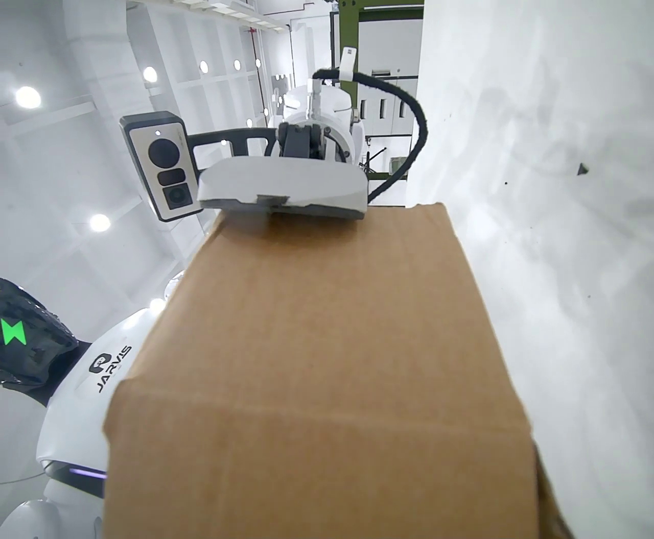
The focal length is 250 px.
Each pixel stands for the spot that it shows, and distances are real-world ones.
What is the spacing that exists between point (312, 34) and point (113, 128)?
14.910ft

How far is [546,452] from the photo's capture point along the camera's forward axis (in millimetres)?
155

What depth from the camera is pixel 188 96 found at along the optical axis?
440.2 centimetres

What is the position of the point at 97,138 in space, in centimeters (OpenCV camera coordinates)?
(-347.5, -185.8, 355.2)

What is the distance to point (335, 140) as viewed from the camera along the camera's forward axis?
200 mm

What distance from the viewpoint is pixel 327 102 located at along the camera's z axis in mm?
227

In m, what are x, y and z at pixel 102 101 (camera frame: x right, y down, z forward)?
(-3.245, -2.323, 3.351)

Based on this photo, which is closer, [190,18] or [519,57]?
[519,57]

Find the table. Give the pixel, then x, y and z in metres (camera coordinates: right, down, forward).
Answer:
(537, 154), at (0.160, -0.076, 0.168)

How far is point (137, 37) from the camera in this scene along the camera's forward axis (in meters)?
3.59

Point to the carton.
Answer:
(316, 358)

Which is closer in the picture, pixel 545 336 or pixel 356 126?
pixel 545 336

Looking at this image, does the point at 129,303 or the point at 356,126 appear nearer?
the point at 356,126

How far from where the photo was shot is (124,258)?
13.035 feet

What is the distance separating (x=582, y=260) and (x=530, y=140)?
0.10 metres

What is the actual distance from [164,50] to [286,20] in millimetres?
2991

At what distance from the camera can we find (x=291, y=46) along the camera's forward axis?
17.945ft

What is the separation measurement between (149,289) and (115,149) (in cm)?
241.1

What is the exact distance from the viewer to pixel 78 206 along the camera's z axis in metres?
3.39
